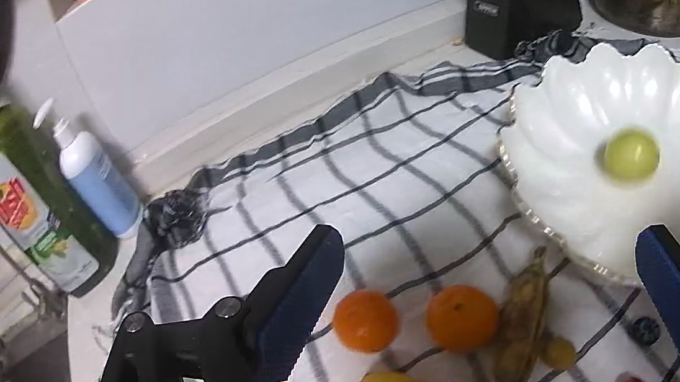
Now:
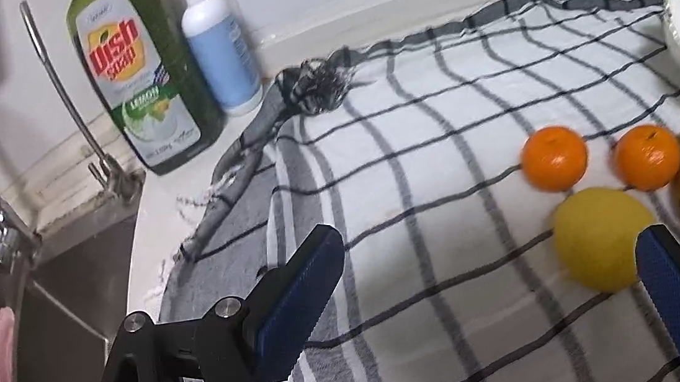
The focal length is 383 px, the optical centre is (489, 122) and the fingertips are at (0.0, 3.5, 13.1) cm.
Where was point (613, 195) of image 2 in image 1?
out of view
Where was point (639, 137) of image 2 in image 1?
[448, 304]
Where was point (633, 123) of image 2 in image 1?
[464, 260]
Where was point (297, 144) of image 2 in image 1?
[168, 282]
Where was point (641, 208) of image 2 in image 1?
out of view
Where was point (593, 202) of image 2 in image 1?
out of view
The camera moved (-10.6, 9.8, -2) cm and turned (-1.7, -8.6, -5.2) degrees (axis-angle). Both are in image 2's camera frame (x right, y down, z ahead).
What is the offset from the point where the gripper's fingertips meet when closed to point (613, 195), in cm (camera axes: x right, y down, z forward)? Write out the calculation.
In image 1: out of view, so can't triangulate
Estimated depth ≈ 19.3 cm
Right of the camera ≈ 6.6 cm
Down from the camera ≈ 3.9 cm
From the fingertips = (right, down, depth) - fingertips = (6.6, 3.9, 19.3) - (0.0, 3.5, 13.1) = (6.6, 0.4, 6.2) cm
Between the fingers? no
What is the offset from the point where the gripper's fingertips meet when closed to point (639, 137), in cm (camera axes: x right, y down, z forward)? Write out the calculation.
In image 1: (448, 304)
Lens distortion: too large to triangulate
Estimated depth ≈ 24.4 cm
Right of the camera ≈ 10.2 cm
Down from the camera ≈ 1.1 cm
From the fingertips = (right, down, depth) - fingertips = (10.2, 1.1, 24.4) - (0.0, 3.5, 13.1) = (10.2, -2.4, 11.3) cm
Between the fingers? no
